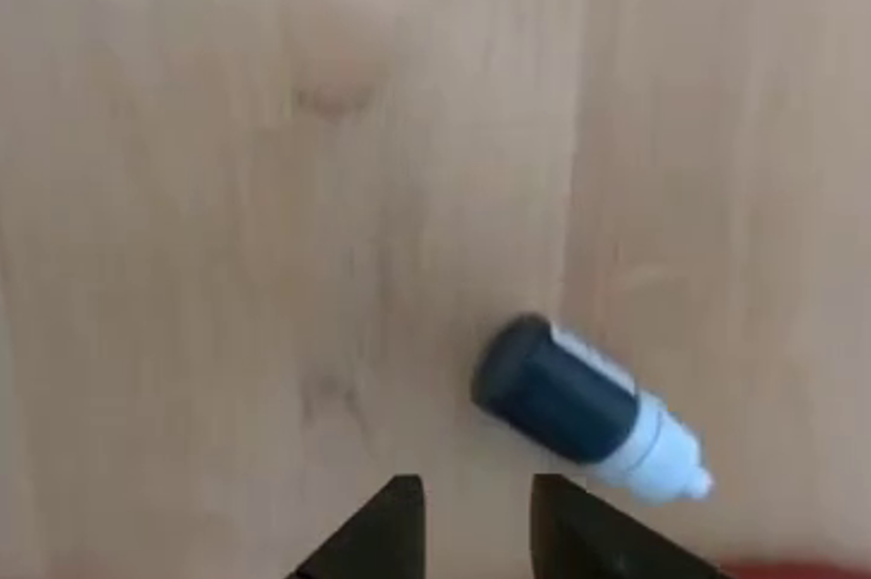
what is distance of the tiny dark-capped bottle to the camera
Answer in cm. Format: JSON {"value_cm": 12.8}
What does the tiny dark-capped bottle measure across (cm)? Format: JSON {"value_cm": 1.8}
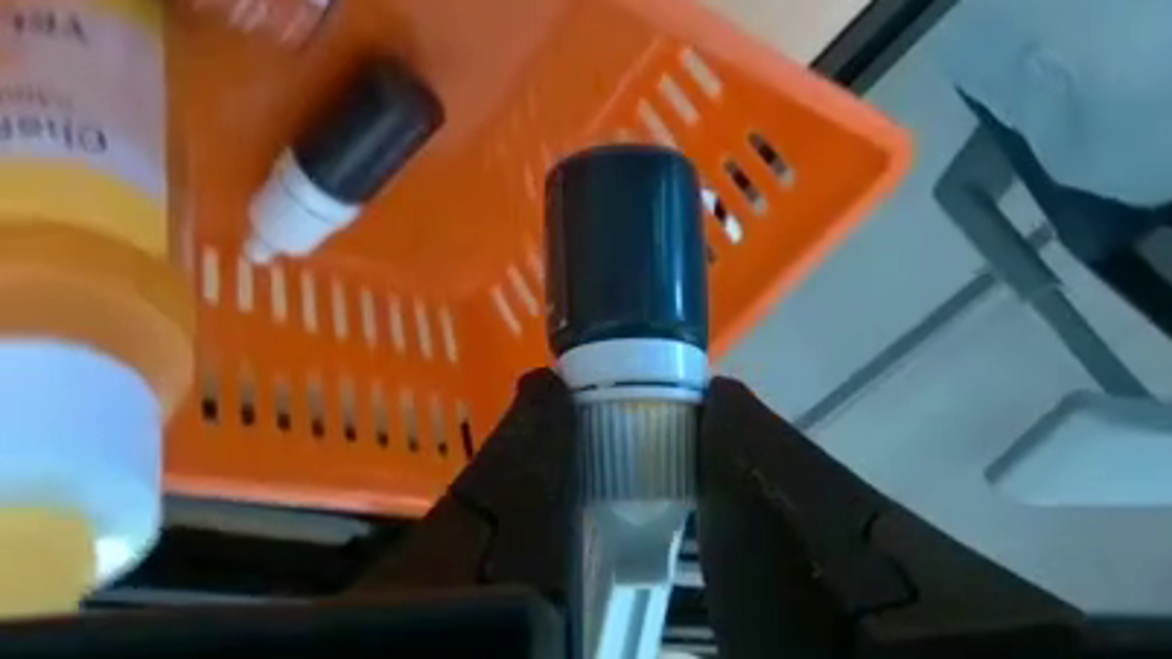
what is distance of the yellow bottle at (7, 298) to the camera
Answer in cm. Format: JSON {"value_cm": 9.9}
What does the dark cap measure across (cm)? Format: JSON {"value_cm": 1.8}
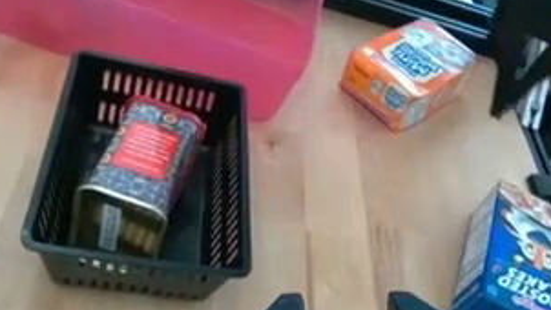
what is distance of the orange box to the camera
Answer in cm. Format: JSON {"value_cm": 50.2}
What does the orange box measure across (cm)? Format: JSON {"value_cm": 8.2}
